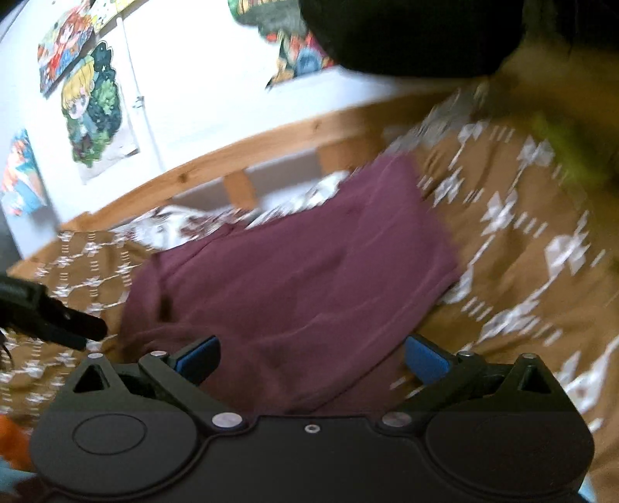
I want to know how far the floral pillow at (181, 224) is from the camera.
0.534 metres
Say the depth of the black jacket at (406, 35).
0.184 metres
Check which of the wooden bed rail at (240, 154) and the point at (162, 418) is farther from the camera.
The wooden bed rail at (240, 154)
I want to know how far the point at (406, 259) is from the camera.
0.216 metres
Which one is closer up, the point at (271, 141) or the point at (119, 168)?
The point at (271, 141)
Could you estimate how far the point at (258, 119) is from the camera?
0.519 metres
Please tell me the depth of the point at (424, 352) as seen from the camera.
0.108 metres
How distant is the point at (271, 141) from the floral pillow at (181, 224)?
0.241 metres
